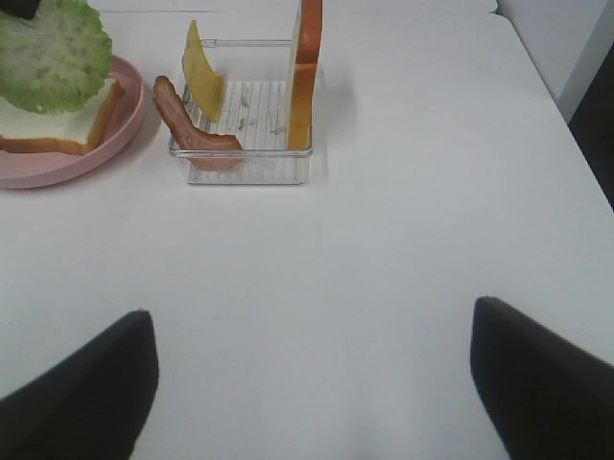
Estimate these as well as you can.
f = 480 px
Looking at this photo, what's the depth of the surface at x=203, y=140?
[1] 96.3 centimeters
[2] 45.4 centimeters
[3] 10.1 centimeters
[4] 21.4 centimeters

2

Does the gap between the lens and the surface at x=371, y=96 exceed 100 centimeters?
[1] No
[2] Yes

1

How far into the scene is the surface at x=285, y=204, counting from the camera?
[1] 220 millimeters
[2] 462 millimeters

2

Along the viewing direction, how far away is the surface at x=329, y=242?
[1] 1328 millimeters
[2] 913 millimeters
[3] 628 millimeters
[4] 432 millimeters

4

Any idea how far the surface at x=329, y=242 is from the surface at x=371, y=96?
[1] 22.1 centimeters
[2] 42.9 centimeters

1

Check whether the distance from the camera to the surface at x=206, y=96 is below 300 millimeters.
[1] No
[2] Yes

1

